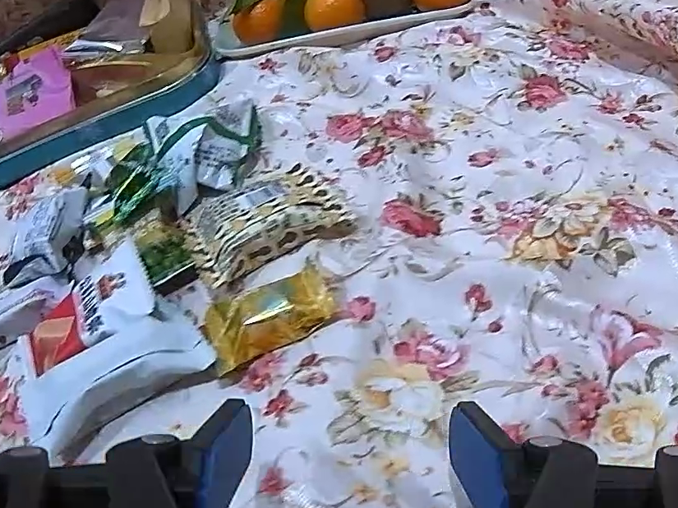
Prompt: To shift a zoomed-in viewing window from the large white packet at column 115, row 348 over to the gold packet at column 269, row 319, would the window move right or left?
Response: right

Prompt: Passing an item from the spot of the large white packet at column 115, row 348 to the spot of the leopard-print packet at column 269, row 216, which image direction does it move: right or left?
Response: right

